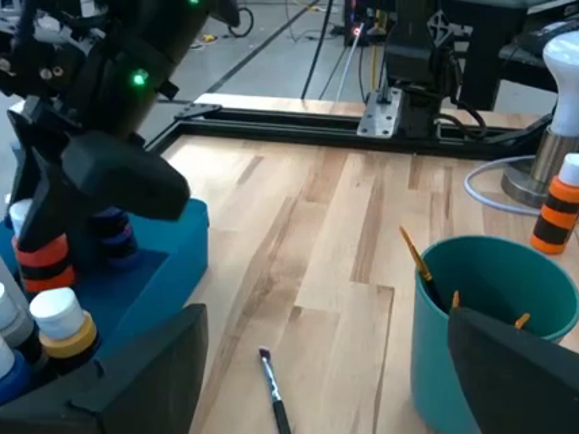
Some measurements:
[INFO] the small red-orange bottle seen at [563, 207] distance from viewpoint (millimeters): 415
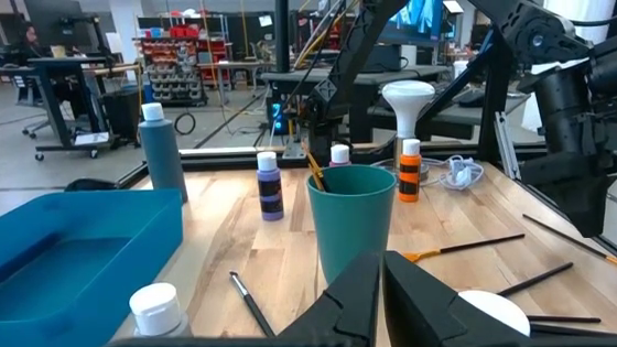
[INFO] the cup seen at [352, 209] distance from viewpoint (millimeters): 337
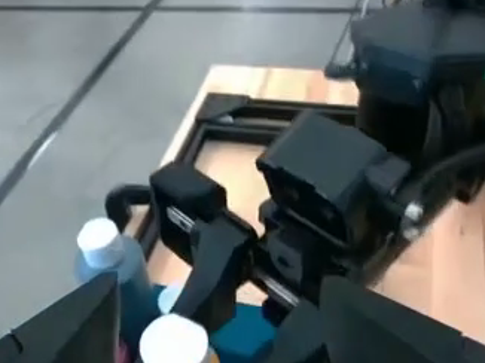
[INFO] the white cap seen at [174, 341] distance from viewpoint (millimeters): 185
